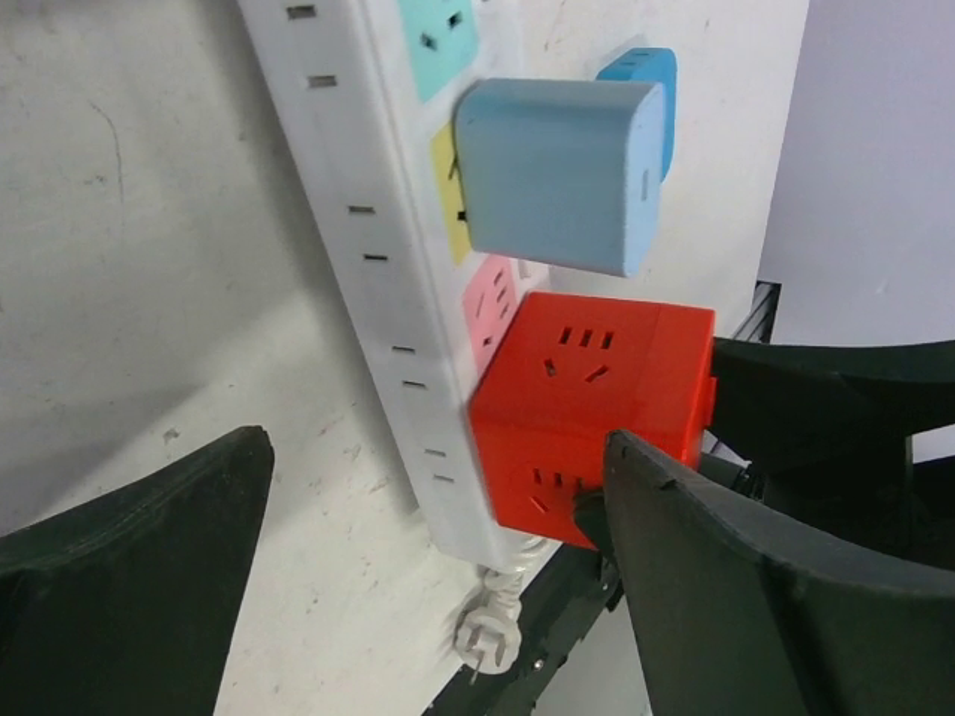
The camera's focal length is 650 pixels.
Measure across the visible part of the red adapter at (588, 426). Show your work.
Actual span: about 7.7 cm
Edge pixels: (577, 544), (602, 299)
Span in pixels = sqrt((602 - 577)^2 + (544 - 299)^2) = 246 px
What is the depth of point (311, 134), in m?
0.139
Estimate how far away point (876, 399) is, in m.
0.198
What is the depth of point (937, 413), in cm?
19.4
